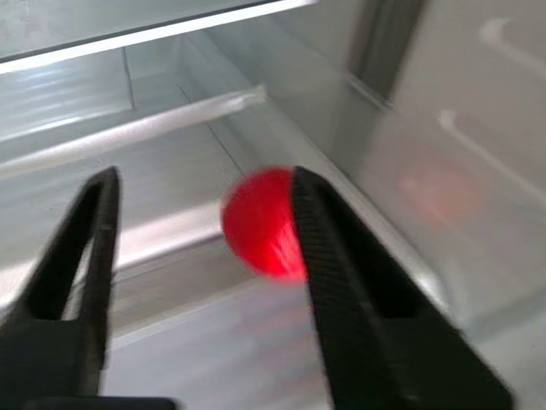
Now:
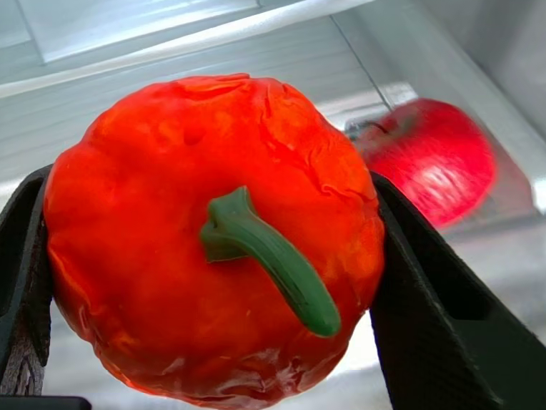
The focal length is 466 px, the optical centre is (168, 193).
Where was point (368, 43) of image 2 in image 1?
[240, 145]
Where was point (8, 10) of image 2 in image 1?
out of view
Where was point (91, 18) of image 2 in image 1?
out of view
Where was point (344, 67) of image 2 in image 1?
[222, 169]
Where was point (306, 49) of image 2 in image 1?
[184, 152]
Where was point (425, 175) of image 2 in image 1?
hidden
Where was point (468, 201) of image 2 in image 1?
hidden
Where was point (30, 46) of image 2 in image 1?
out of view
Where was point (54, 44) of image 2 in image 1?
out of view
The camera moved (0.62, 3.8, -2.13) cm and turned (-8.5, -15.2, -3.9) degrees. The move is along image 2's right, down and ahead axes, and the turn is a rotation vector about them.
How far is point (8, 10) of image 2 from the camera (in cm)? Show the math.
In image 1: out of view, so can't triangulate
Depth by eye ~ 51.0 cm
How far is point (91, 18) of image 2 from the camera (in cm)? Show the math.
In image 1: out of view, so can't triangulate
Depth by eye ~ 50.4 cm
